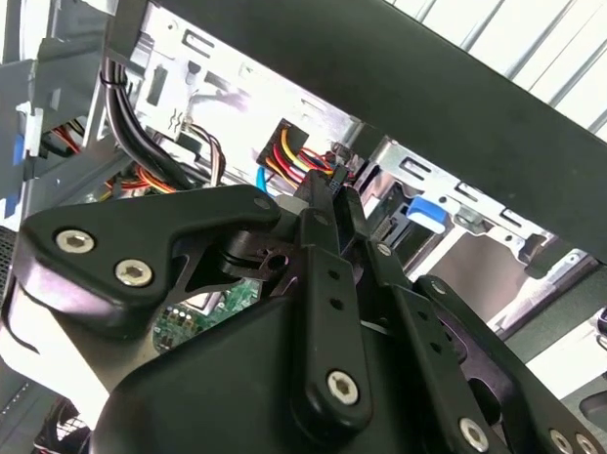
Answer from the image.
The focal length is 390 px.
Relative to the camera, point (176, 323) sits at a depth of 430 mm.
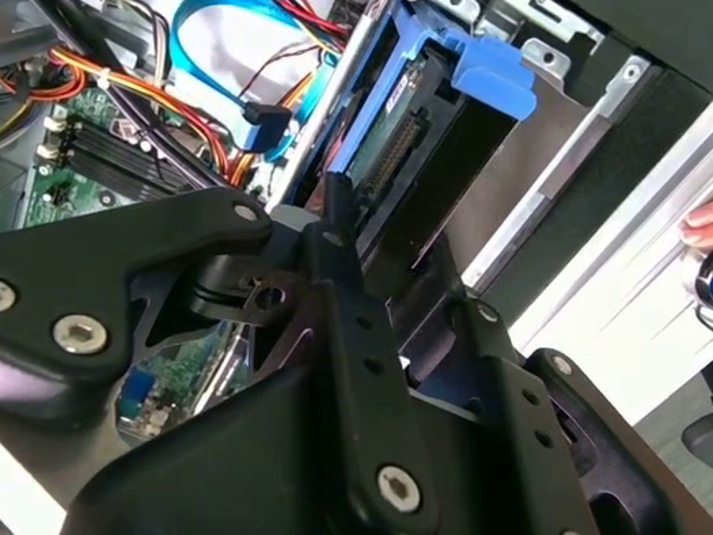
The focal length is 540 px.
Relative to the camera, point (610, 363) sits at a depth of 442 mm.
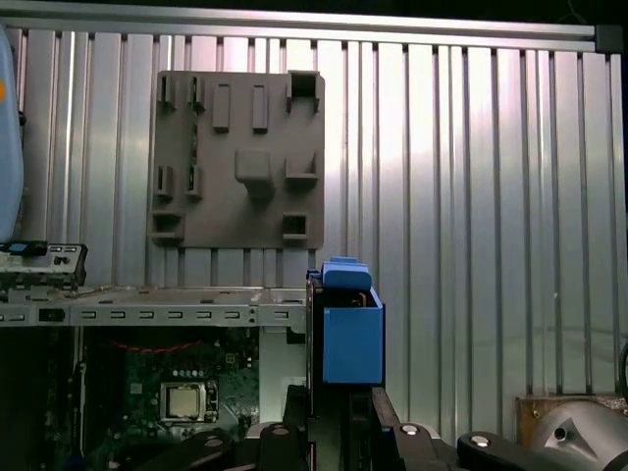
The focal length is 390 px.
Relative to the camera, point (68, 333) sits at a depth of 439 mm.
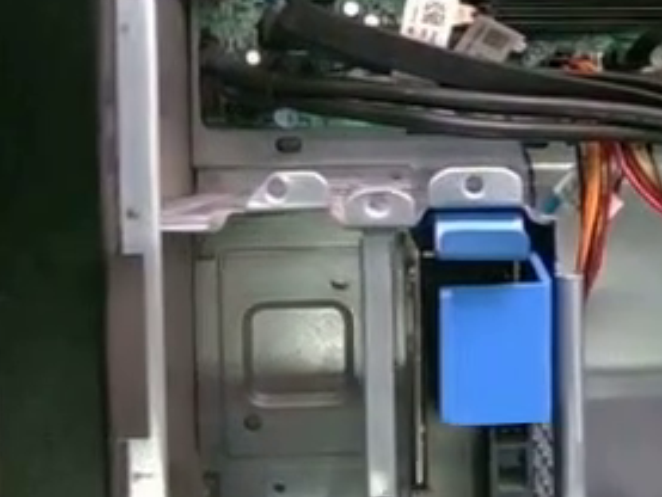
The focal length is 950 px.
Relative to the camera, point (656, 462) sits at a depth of 331 mm.
